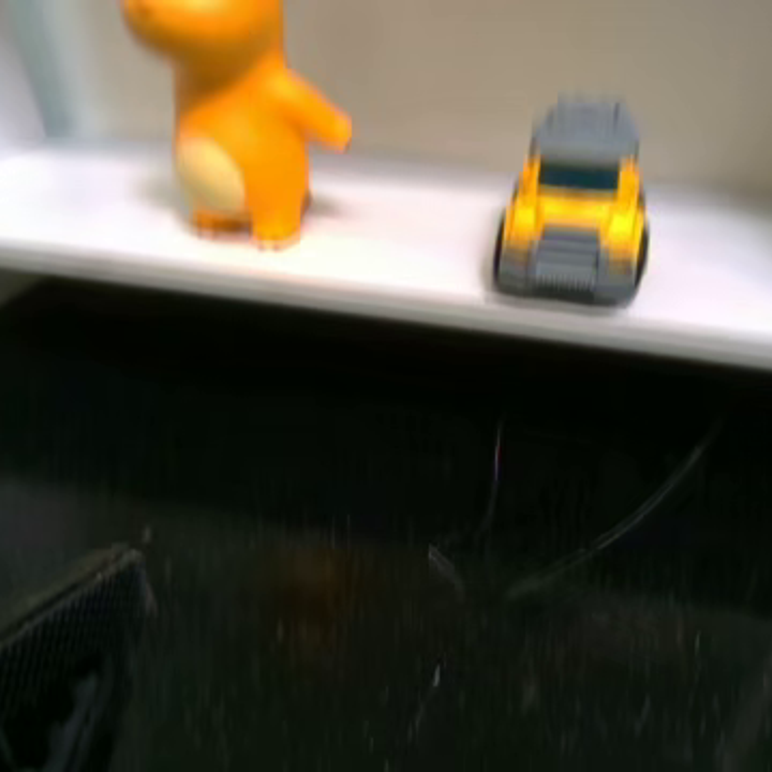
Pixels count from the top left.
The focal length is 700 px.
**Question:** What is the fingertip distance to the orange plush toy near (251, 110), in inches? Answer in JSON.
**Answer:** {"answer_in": 11.0}

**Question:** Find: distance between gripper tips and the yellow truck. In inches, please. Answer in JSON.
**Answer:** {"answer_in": 8.0}

